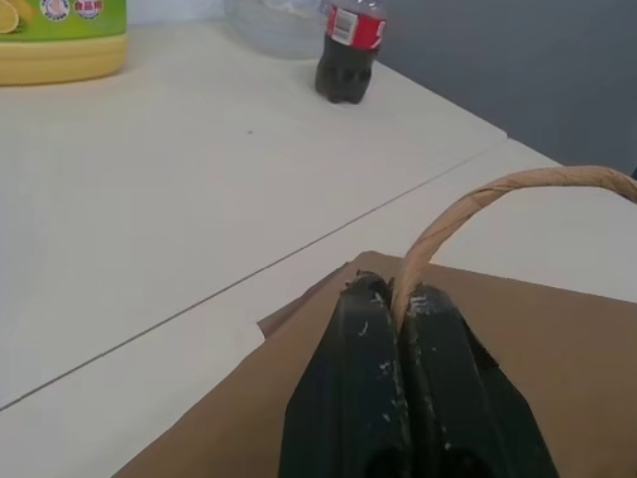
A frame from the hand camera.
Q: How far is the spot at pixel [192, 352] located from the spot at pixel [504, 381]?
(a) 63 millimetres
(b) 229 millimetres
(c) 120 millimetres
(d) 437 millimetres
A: (b)
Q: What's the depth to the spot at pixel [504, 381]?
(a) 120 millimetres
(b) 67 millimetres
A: (b)
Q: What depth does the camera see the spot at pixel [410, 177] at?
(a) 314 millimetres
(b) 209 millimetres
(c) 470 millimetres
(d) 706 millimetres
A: (c)
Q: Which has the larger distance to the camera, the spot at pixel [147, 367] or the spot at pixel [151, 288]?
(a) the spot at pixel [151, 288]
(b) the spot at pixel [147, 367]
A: (a)
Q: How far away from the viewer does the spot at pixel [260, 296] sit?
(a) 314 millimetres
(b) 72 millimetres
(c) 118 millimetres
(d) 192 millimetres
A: (a)
